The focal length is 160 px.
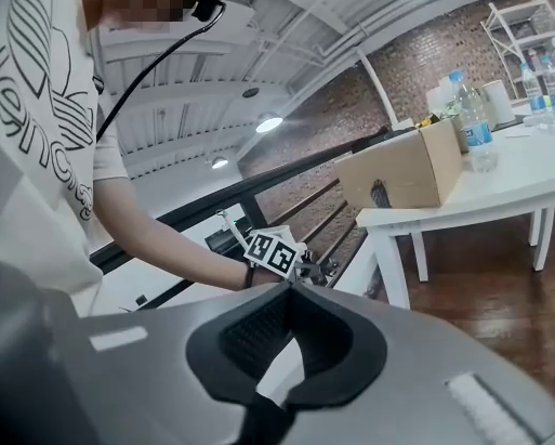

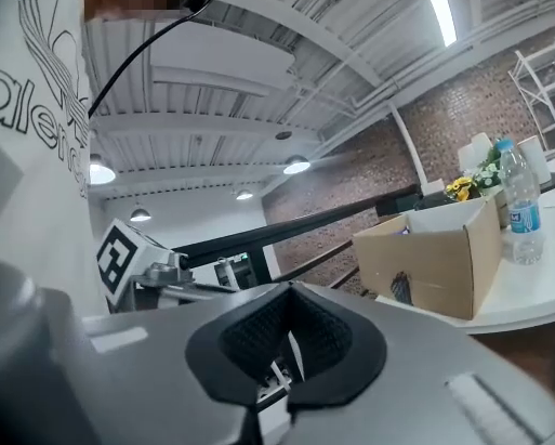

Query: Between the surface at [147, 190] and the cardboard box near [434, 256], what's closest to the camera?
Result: cardboard box near [434, 256]
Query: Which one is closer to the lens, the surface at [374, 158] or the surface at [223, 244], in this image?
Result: surface at [223, 244]
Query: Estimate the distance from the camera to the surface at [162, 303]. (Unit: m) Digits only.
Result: 0.12
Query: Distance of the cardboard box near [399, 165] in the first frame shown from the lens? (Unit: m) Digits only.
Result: 0.22
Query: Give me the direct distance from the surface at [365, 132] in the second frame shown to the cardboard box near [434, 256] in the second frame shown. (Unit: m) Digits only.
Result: 3.58
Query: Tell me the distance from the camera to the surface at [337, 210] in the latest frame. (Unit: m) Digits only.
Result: 0.91
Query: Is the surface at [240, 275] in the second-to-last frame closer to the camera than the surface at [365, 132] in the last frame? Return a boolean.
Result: True
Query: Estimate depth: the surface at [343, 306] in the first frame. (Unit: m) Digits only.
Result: 0.08
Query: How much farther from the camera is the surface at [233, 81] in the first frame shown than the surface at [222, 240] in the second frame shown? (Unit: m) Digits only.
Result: 1.60
